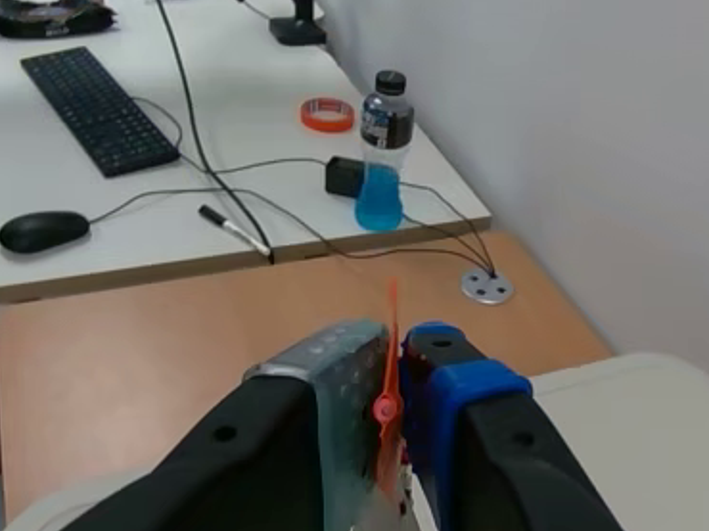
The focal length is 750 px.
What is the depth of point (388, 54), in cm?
136.3
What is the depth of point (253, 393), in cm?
9.6
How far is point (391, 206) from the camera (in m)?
1.075
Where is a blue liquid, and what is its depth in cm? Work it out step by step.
Location: (378, 207)
Edge pixels: (378, 165), (378, 230)
Size in pixels = 230 - 165 = 65 px
Actual size ≈ 9.2 cm
Depth = focal length * actual size / size in pixels = 750 * 9.2 / 65 = 106.2 cm
